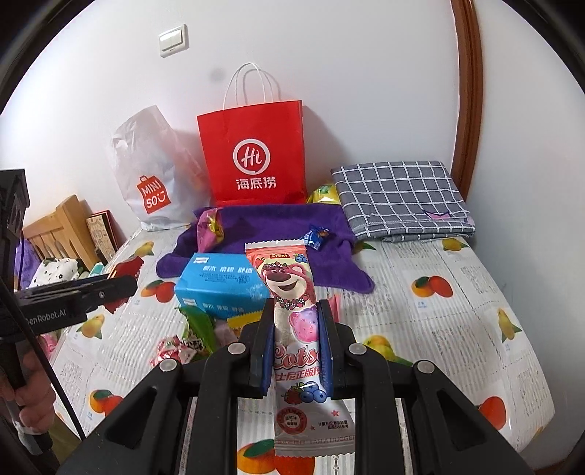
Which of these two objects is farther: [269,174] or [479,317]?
[269,174]

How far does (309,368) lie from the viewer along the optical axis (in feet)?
0.298

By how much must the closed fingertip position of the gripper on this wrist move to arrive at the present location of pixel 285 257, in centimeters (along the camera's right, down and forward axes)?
(-0.8, -3.1, 0.6)

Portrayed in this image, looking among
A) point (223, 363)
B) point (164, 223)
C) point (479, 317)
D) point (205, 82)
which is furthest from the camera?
point (164, 223)

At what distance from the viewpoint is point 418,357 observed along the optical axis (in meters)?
0.236

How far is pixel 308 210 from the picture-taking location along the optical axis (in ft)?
1.675

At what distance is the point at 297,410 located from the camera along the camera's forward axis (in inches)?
3.13

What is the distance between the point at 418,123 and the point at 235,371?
0.661 metres

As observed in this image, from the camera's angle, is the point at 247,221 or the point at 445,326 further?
the point at 247,221

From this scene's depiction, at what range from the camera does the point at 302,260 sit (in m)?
0.134

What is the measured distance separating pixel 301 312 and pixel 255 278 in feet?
0.646

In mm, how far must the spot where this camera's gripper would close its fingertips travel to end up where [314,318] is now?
27

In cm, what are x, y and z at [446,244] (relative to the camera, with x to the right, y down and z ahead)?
(33.0, -1.0, 42.1)

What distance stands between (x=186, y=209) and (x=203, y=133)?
19.5 cm

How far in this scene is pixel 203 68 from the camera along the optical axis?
401 millimetres

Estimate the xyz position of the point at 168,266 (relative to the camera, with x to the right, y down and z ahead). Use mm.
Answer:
(-246, 33, 379)

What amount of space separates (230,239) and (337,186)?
275mm

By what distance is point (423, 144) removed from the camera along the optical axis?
51.3cm

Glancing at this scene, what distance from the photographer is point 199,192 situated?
0.521m

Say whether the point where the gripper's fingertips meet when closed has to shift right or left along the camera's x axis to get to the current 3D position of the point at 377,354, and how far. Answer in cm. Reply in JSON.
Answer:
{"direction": "right", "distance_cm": 2.9}

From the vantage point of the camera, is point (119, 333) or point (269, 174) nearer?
point (119, 333)

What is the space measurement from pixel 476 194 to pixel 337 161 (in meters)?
0.427

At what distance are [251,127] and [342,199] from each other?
0.834 ft

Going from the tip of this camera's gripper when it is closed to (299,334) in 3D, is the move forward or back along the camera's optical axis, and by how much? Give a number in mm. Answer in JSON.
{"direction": "back", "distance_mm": 30}

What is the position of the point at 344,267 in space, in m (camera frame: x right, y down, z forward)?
(0.072, 0.029, 0.338)

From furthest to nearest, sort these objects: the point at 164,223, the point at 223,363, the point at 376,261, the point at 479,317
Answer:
the point at 164,223 > the point at 376,261 > the point at 479,317 > the point at 223,363

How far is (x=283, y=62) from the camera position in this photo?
1.328ft
